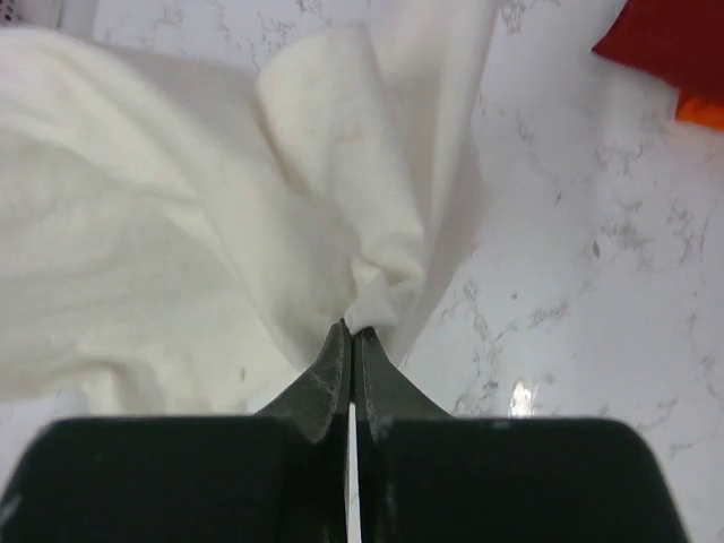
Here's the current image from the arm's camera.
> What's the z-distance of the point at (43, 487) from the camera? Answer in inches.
1.2
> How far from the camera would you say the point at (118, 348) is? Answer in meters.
0.411
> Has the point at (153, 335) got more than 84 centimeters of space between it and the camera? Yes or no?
no
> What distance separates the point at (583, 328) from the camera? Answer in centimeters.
37.5
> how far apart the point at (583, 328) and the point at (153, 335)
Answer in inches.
15.2
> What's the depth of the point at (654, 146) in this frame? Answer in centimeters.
37.7
